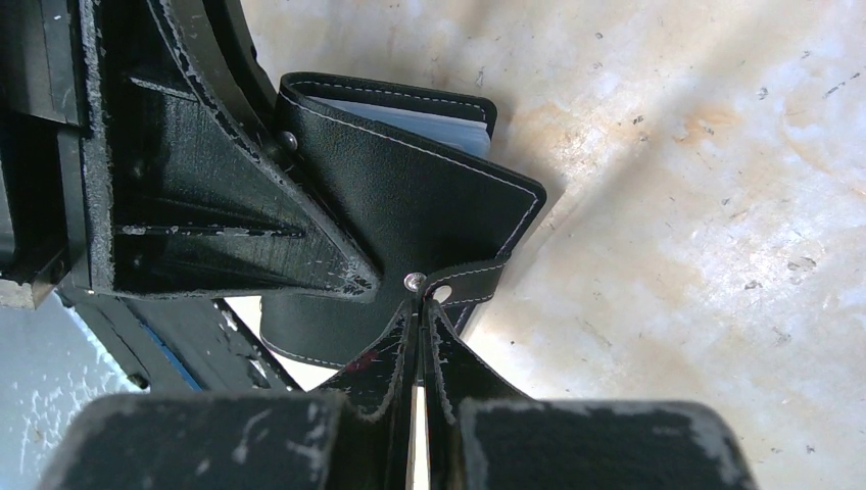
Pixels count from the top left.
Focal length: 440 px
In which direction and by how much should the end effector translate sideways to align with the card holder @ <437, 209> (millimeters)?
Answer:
5 to the right
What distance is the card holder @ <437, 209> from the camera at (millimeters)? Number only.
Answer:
140
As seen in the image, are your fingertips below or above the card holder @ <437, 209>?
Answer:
below
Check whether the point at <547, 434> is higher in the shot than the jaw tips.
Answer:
no
